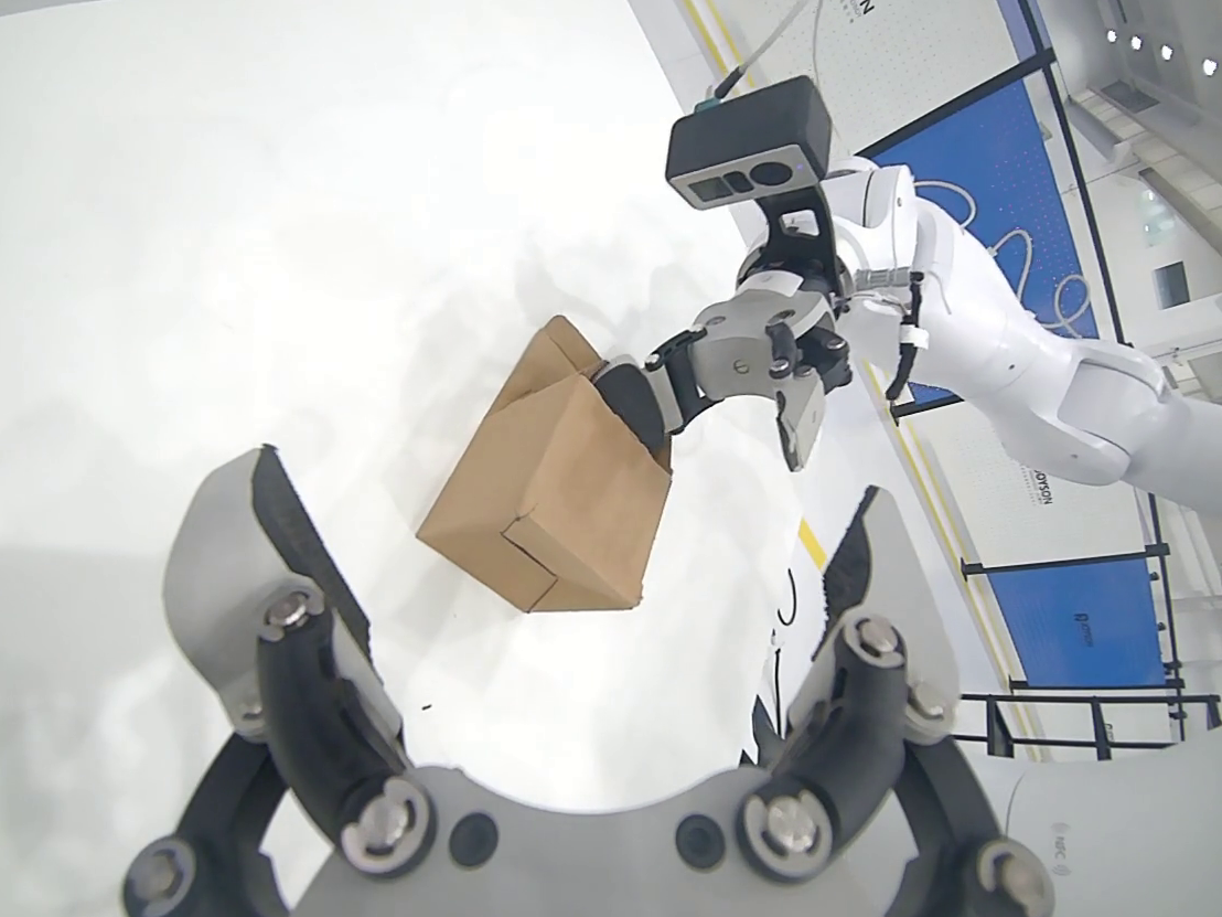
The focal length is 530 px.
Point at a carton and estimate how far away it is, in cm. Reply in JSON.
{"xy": [568, 548], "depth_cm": 22.6}
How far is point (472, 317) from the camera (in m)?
0.310
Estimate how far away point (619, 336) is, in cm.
41.6
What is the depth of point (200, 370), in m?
0.199
